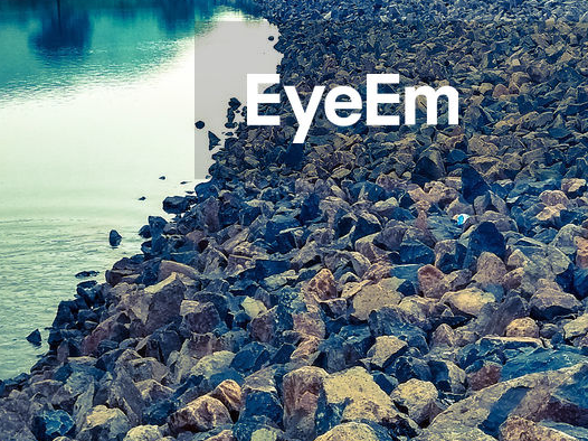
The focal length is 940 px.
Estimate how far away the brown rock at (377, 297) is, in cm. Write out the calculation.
Edge pixels: (351, 314), (398, 291)
Real span: about 33.4 cm
Span in the image = sqrt((398 - 351)^2 + (314 - 291)^2) = 52 px
Depth = focal length * real span / span in the image = 940 * 33.4 / 52 = 603.8 cm
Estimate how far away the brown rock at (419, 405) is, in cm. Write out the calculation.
Edge pixels: (399, 383), (434, 418)
Real span: about 21.8 cm
Span in the image = sqrt((434 - 399)^2 + (418 - 383)^2) = 49 px
Depth = focal length * real span / span in the image = 940 * 21.8 / 49 = 418.2 cm
